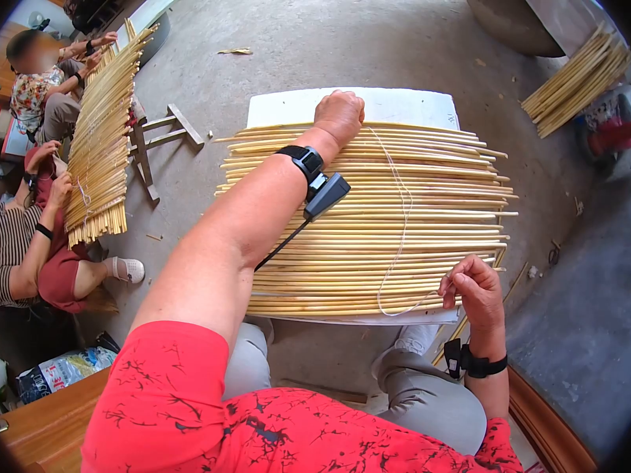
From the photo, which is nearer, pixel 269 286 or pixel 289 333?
pixel 269 286

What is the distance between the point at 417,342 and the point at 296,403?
463 mm

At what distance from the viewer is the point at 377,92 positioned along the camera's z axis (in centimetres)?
37.9

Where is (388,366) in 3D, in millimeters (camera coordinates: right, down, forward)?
(174, 308, 496)

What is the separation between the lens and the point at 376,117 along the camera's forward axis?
38.1 centimetres

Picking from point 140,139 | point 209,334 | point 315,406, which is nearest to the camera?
point 209,334

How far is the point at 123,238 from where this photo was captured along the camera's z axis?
2.365 feet

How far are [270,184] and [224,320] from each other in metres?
0.142

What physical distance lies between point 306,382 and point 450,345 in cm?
49.9

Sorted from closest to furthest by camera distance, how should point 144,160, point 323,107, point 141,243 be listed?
point 323,107, point 144,160, point 141,243

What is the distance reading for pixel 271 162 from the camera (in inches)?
10.56

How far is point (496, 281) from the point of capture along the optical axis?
10.02 inches

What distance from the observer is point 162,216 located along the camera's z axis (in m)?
0.724

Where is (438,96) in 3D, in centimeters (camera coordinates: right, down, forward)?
(23.8, -26.8, 36.4)

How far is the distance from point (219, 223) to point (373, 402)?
750 mm

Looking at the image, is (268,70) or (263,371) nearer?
(263,371)

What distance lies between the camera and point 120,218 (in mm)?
421

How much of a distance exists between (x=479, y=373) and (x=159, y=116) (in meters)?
1.217

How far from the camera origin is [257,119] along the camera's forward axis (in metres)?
0.418

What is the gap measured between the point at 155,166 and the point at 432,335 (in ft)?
3.476

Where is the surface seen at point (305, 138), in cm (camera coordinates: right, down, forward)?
(-1.2, -12.7, 29.7)

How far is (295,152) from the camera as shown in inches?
11.03
